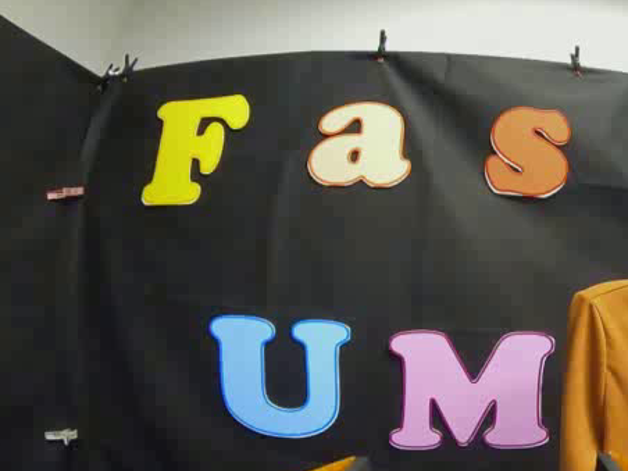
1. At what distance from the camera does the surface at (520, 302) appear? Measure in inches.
35.7in
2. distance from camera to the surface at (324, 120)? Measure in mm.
1077mm
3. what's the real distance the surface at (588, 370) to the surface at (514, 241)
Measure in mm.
591mm
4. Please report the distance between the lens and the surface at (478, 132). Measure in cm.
100.7cm
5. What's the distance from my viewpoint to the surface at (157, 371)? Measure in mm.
1034mm
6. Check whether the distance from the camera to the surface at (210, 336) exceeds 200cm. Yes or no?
no
